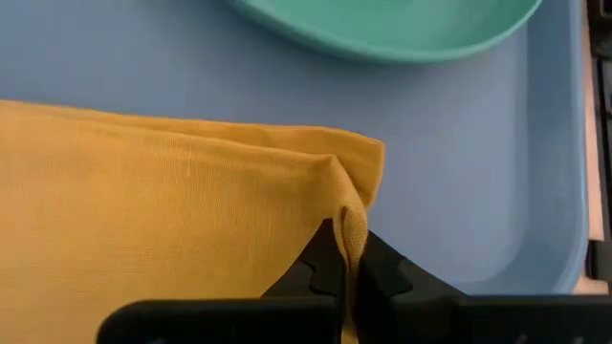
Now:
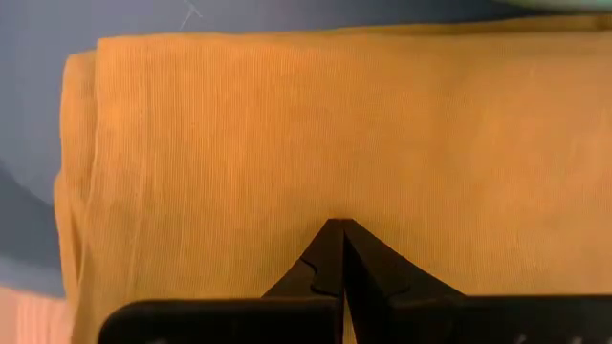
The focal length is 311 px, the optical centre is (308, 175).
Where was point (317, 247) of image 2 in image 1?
on the gripper
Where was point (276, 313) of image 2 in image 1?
on the gripper
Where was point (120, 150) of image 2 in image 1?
out of view
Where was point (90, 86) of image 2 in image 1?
out of view
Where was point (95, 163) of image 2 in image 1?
out of view
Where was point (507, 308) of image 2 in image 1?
on the gripper
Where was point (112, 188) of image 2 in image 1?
out of view
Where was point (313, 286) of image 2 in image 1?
on the gripper
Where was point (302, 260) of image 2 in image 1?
on the gripper
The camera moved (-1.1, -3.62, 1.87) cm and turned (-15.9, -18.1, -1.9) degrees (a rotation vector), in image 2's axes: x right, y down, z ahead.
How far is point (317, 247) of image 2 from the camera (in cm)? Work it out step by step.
Match in image 1: it moves with the camera, so can't triangulate
Depth by eye ~ 8.1 cm
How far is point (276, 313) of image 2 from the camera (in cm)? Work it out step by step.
Match in image 1: it moves with the camera, so can't triangulate
Depth by eye ~ 3.5 cm
